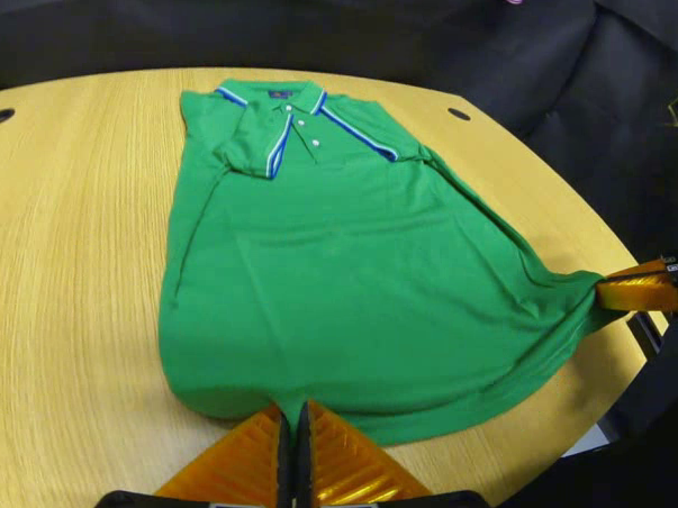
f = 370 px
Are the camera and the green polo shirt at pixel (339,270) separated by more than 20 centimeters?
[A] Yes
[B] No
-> A
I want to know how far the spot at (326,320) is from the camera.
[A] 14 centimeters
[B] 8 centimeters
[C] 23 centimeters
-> C
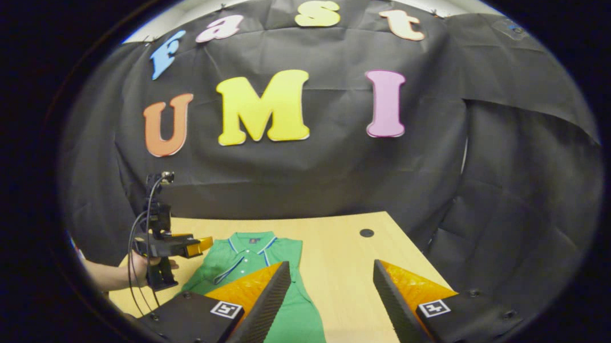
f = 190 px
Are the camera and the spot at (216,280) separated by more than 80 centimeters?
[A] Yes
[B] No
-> B
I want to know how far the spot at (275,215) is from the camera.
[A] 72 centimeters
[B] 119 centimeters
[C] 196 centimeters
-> A
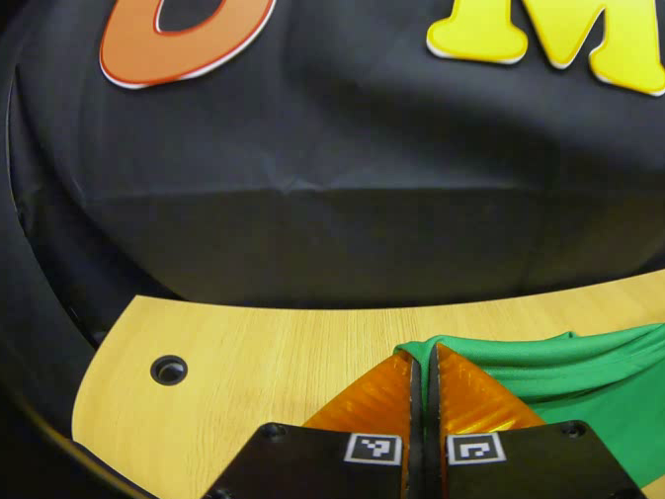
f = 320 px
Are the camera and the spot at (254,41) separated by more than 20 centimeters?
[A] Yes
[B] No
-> A
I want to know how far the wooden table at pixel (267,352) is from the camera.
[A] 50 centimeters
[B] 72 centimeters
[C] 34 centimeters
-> C
